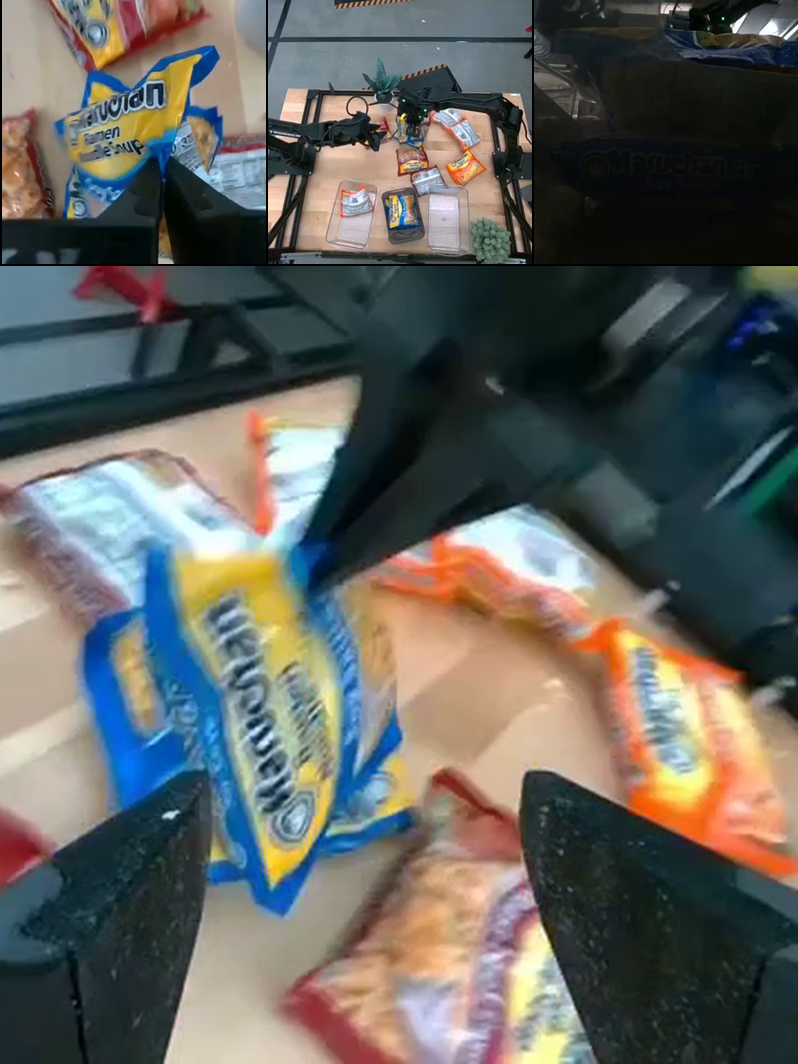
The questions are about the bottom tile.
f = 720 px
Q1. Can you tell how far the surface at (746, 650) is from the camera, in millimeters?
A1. 593 millimeters.

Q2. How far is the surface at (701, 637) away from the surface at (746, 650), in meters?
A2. 0.032 meters.

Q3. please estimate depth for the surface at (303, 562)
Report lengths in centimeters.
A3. 22.2 centimeters.

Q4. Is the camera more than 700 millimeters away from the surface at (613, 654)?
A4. No.

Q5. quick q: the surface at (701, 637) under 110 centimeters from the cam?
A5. Yes.

